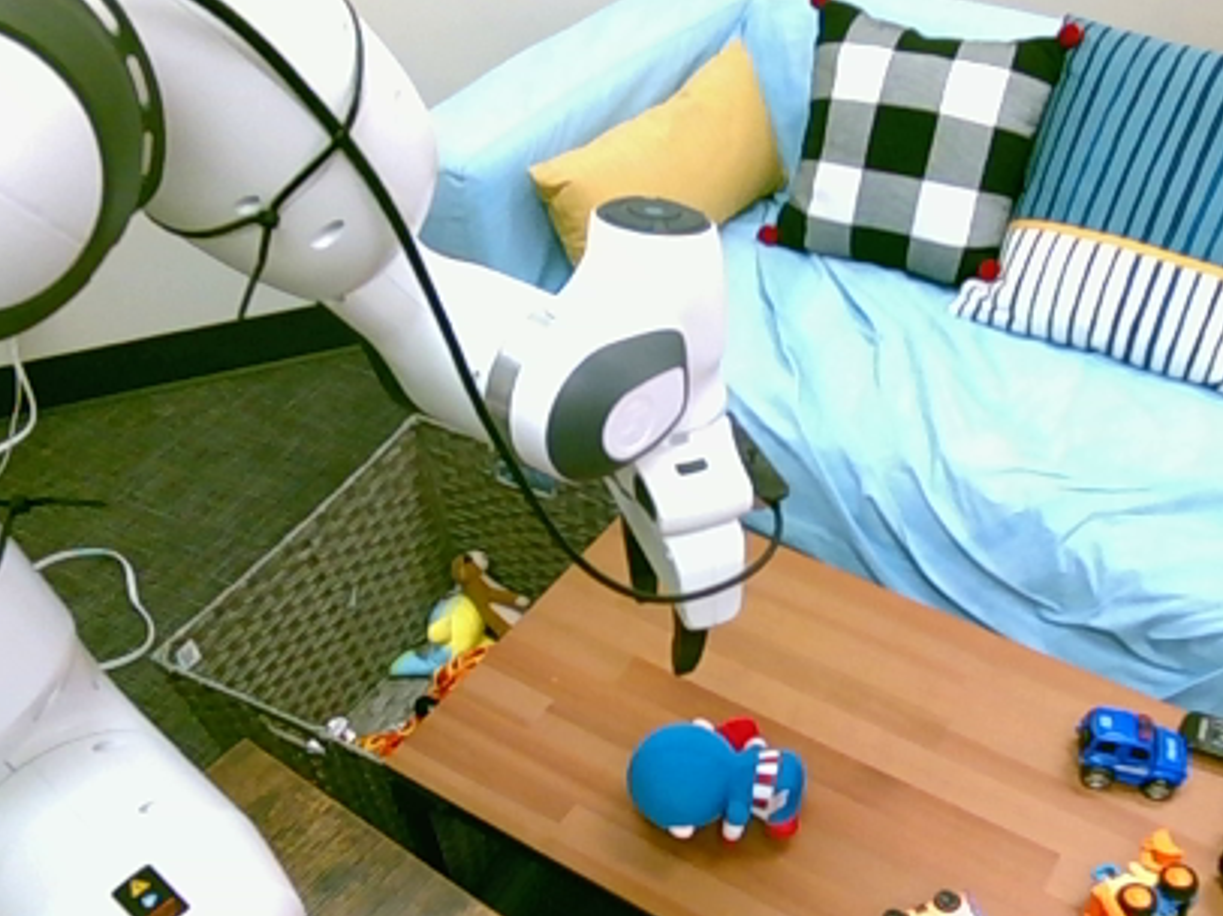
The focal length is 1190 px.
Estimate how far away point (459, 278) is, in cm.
69.5
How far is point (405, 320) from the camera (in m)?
0.666
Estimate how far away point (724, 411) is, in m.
0.776
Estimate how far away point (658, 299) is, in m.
0.674
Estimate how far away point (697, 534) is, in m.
0.766
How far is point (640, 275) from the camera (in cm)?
66.7
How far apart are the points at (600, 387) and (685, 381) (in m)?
0.065
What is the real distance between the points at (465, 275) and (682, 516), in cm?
19.3
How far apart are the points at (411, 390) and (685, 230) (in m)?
0.184
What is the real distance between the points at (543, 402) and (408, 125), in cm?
20.3
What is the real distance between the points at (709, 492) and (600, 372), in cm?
13.4
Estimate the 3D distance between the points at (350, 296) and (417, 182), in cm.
5.1
